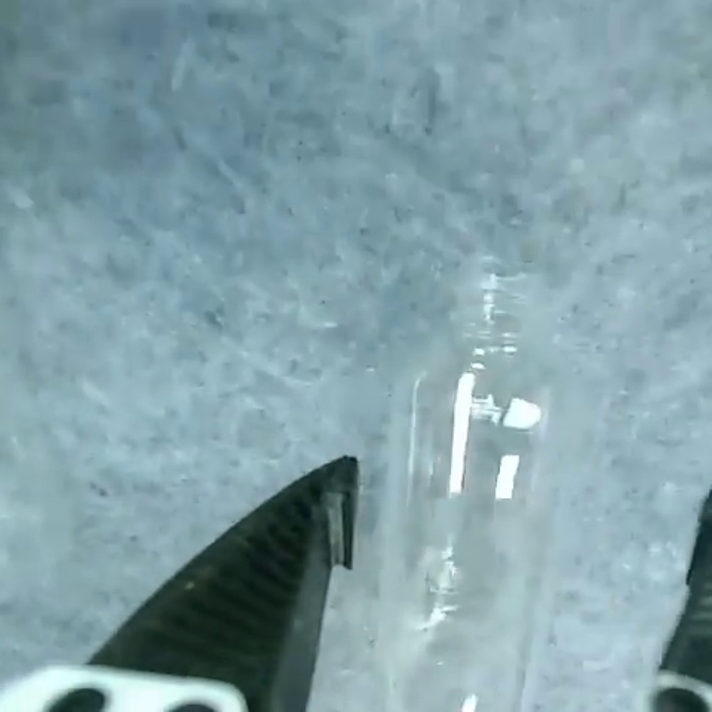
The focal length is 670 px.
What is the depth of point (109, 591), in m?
0.186
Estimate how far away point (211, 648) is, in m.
0.081
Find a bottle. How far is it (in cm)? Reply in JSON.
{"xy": [481, 451], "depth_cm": 17.1}
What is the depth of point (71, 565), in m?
0.183
